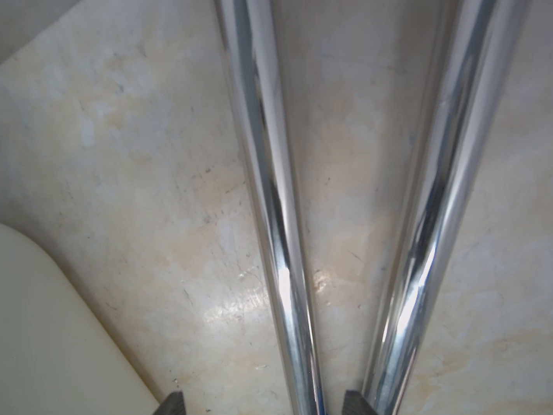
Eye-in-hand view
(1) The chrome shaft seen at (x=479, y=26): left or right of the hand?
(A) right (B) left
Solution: (A) right
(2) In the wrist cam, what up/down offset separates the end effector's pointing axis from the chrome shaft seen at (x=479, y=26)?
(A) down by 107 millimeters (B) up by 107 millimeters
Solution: (B) up by 107 millimeters
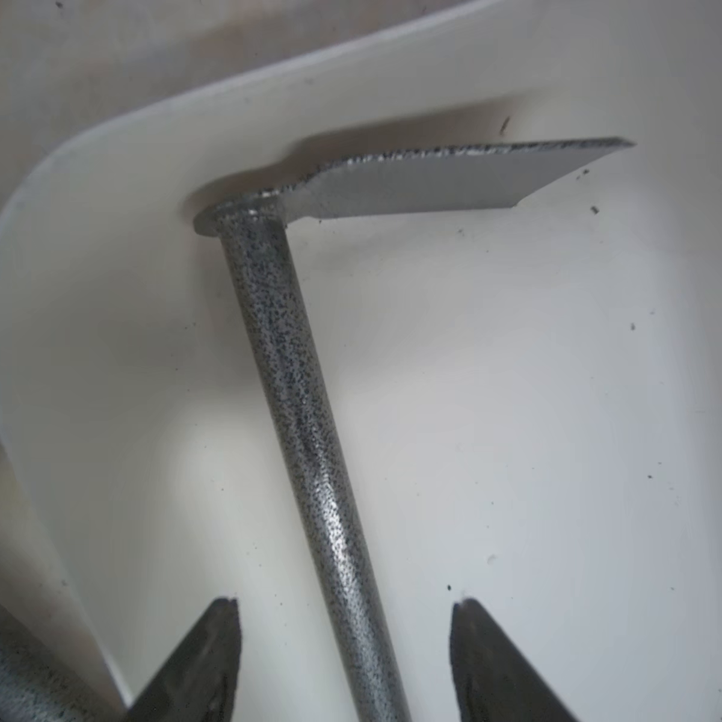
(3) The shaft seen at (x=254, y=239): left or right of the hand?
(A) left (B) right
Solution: (A) left
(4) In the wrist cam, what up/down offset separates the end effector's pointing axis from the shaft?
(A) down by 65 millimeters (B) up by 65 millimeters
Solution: (B) up by 65 millimeters
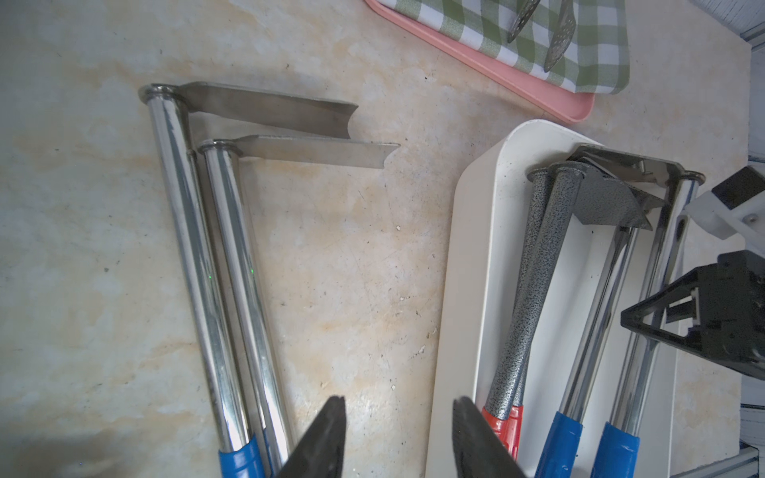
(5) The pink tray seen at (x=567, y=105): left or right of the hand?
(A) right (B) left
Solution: (A) right
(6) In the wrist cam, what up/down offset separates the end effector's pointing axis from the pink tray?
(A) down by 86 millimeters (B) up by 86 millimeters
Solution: (B) up by 86 millimeters
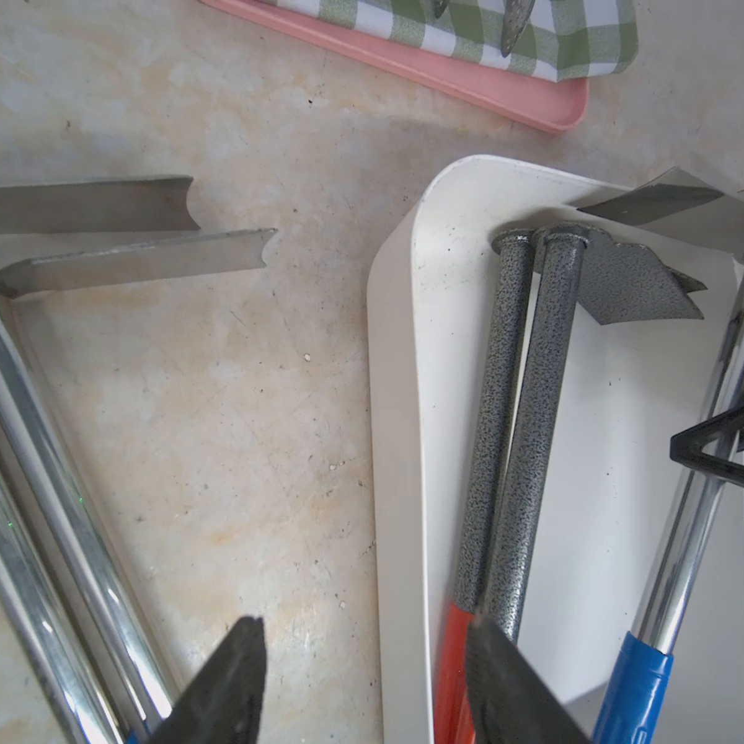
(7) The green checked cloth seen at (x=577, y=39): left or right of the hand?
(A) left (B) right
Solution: (B) right
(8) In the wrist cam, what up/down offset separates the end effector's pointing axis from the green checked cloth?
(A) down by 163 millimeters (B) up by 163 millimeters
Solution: (B) up by 163 millimeters
